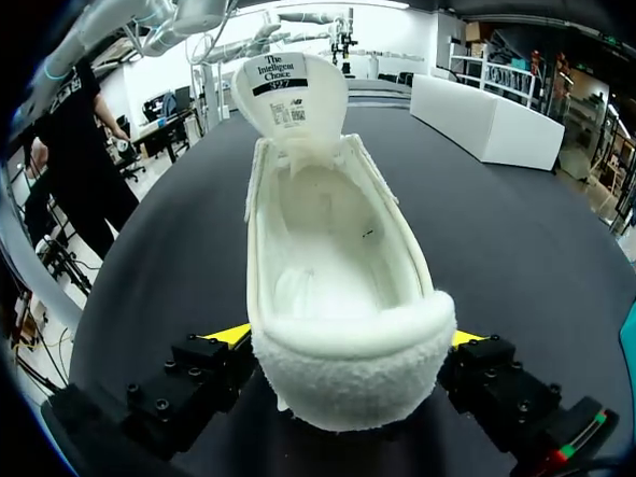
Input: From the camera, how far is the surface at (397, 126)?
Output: About 20 inches
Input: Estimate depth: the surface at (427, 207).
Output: About 10 inches
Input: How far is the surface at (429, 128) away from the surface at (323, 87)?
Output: About 20 inches
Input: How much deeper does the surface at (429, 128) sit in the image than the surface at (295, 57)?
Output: About 16 inches
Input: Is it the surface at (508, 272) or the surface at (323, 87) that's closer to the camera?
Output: The surface at (323, 87)
